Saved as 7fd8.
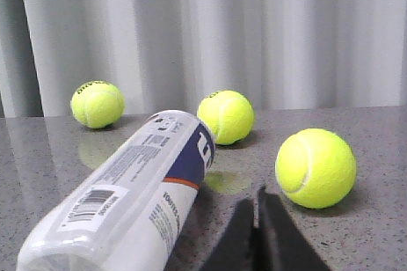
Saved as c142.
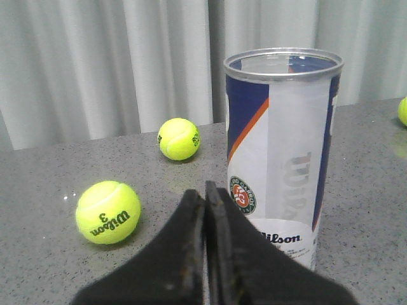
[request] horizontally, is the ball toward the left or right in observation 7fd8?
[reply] Right
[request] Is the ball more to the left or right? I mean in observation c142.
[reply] Left
